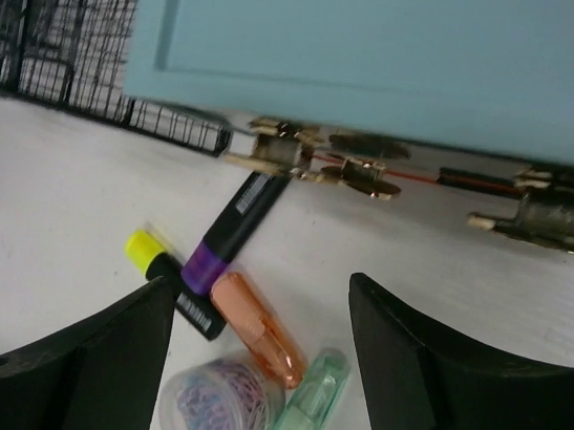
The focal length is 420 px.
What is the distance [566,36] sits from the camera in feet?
0.23

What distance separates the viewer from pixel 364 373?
12.4 cm

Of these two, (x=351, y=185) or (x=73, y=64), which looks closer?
(x=351, y=185)

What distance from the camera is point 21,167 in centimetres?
43.4

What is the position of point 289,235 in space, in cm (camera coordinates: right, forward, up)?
(0.1, 26.3, -1.3)

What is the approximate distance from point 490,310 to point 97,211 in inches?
12.53

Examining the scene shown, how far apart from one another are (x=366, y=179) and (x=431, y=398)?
13.1cm

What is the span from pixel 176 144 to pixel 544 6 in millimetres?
268

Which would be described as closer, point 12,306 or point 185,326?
point 185,326

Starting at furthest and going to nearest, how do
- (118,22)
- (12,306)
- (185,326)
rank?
1. (12,306)
2. (118,22)
3. (185,326)

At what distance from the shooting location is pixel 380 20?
0.284 ft

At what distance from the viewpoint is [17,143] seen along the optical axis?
1.446 feet

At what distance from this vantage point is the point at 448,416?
0.06 meters

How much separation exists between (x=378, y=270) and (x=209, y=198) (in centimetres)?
13.2

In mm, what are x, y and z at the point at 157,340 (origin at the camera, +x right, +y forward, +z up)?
(-40, 125, -38)

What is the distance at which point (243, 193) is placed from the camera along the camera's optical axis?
26.6 cm

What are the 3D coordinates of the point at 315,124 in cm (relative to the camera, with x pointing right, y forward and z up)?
(0.6, 9.3, 2.0)

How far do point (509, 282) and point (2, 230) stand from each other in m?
0.49

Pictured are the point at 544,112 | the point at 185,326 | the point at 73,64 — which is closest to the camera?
the point at 544,112

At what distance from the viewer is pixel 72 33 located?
0.39 m

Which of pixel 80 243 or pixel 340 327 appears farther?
pixel 80 243

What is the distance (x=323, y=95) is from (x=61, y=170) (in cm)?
38.0

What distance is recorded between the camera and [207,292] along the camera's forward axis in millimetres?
286
